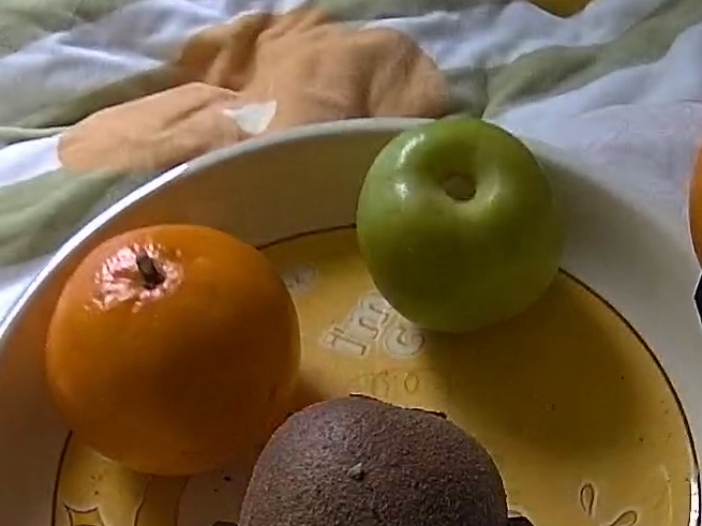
[request] relative to the small orange mandarin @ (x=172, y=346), is the green apple left or right in the picture?
[reply] right
[request] Across the image, toward the small orange mandarin, which way does the kiwi need to go? Left or right?
[reply] left
[request] Judging by the image, which way, down or up, should the green apple go to reach the small orange mandarin?
[reply] down
[request] Is the small orange mandarin more than 4 cm wide from edge to edge? Reply YES or NO.
[reply] YES
[request] Judging by the image, which way, down or up, should the kiwi go to reach the small orange mandarin?
[reply] up
[request] Is the width of the green apple greater than 8.9 cm? Reply YES or NO.
[reply] NO
